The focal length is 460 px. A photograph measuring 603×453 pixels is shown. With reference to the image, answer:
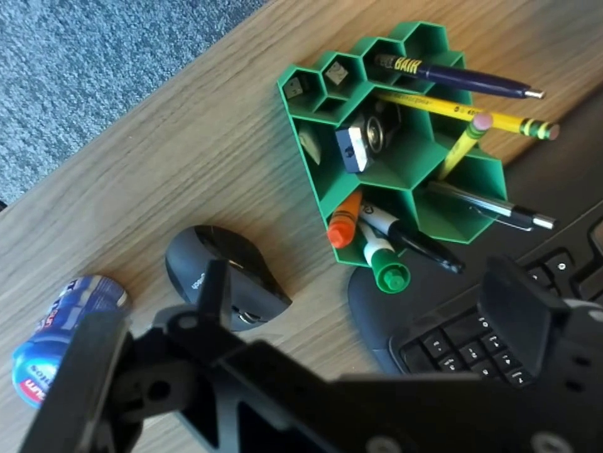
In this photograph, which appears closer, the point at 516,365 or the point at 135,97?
the point at 516,365

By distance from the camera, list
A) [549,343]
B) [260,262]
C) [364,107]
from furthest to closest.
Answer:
[260,262]
[364,107]
[549,343]

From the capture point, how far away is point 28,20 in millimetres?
934

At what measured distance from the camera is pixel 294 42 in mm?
309

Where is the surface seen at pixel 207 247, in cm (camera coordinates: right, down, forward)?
(-6.9, 1.5, 33.4)

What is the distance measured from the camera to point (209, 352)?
100mm

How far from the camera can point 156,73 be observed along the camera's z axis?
98.6 cm

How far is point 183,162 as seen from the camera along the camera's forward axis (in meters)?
0.33

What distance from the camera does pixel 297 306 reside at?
0.39m

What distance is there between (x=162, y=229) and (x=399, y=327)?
200 mm

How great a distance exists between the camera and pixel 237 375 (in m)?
0.09

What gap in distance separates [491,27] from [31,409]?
19.23 inches

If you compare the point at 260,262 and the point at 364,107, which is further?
the point at 260,262

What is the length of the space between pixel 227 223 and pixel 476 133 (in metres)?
0.21

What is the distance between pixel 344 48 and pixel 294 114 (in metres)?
0.08

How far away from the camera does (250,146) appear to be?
33.3cm

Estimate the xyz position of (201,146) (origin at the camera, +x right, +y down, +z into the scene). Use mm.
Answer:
(-73, -58, 331)

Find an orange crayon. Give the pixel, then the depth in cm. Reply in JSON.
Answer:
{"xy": [344, 221], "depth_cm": 24.9}
